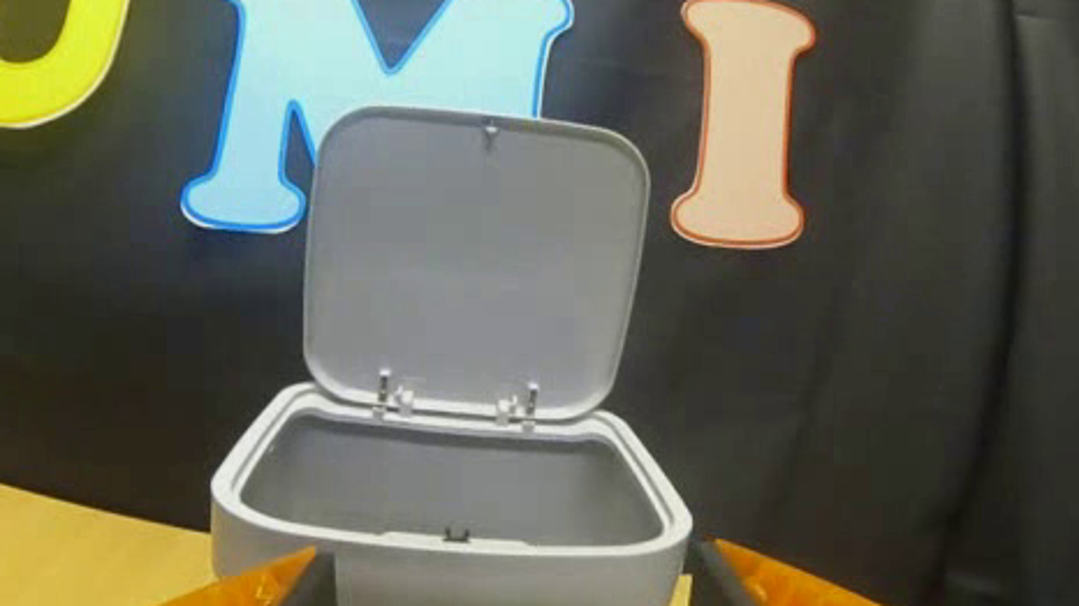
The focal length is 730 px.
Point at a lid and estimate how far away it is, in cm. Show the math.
Pixel: (471, 274)
Edge pixels: (306, 247), (635, 279)
Span in pixels = sqrt((635 - 306)**2 + (279 - 247)**2) = 331 px
Real span ~ 19.5 cm
Distance = focal length * real span / span in pixels = 730 * 19.5 / 331 = 43.0 cm
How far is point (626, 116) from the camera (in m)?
0.72
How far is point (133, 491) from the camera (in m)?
0.64
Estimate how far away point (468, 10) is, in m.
0.68
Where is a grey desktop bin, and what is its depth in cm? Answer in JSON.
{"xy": [438, 463], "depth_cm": 43.4}
